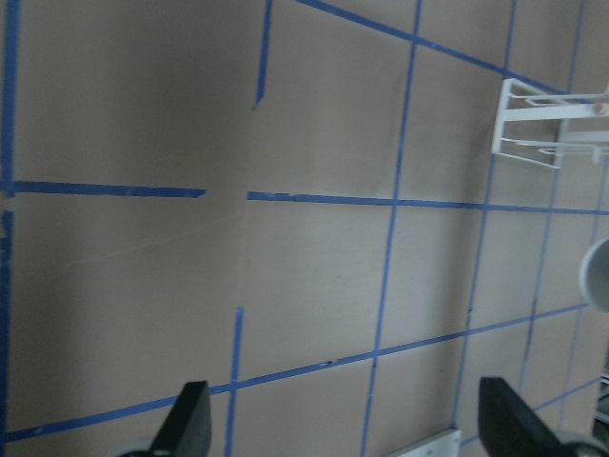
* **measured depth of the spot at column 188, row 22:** 45.9 cm
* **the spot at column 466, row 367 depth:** 85.3 cm
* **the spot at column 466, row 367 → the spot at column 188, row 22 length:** 75.7 cm
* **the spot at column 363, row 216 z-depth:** 63.9 cm
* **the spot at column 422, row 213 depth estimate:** 71.2 cm
